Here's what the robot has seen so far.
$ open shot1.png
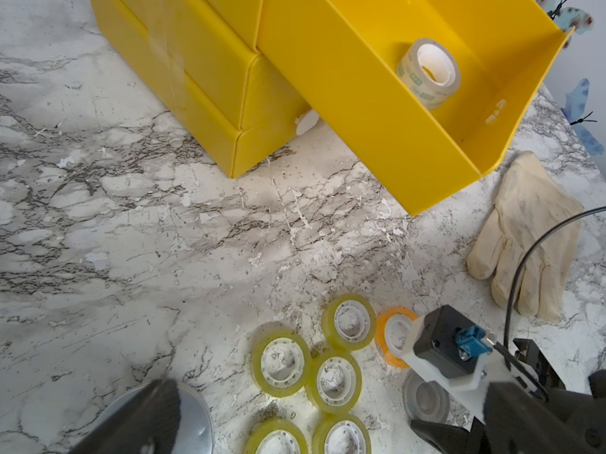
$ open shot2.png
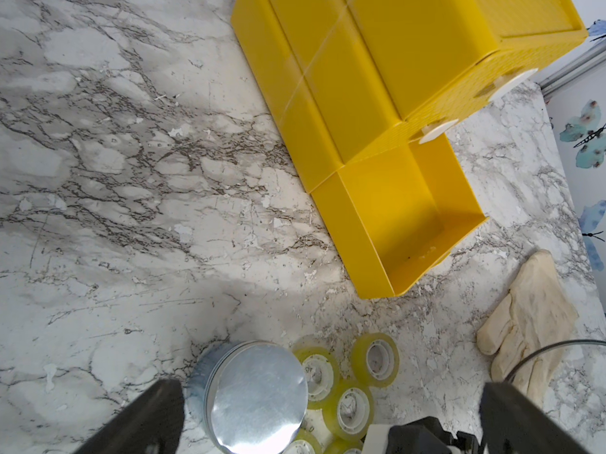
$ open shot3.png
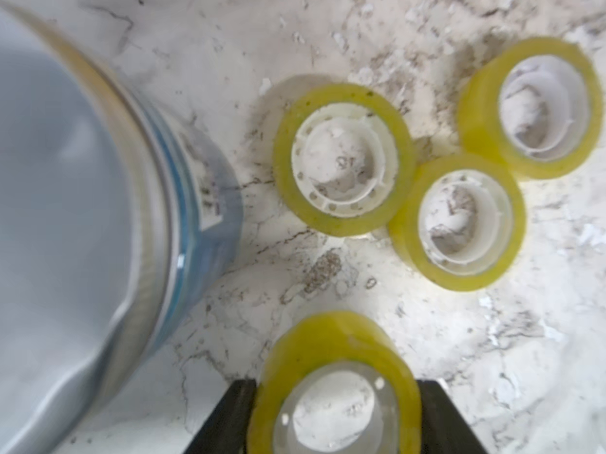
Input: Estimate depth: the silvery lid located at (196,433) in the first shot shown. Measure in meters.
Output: 0.183 m
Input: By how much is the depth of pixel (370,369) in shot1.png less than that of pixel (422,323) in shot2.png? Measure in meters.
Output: 0.080 m
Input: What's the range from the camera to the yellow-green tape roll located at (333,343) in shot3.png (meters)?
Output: 0.078 m
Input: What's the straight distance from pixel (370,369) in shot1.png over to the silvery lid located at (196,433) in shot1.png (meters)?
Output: 0.173 m
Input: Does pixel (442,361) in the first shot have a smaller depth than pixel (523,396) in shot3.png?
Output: no
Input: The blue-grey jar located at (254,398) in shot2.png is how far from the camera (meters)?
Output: 0.207 m
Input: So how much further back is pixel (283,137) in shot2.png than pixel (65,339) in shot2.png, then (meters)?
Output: 0.100 m
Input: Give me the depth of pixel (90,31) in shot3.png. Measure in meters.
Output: 0.118 m
